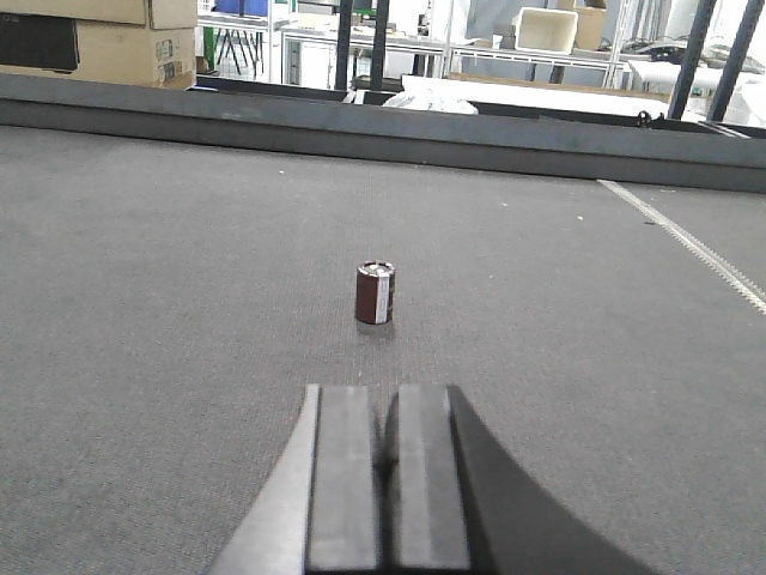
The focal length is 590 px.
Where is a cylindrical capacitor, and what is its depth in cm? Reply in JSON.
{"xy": [377, 294], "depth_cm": 44.6}
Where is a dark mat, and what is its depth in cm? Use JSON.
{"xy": [181, 301], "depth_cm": 46.9}
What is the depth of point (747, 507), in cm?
31.6
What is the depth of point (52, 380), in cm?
36.5
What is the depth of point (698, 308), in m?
0.53
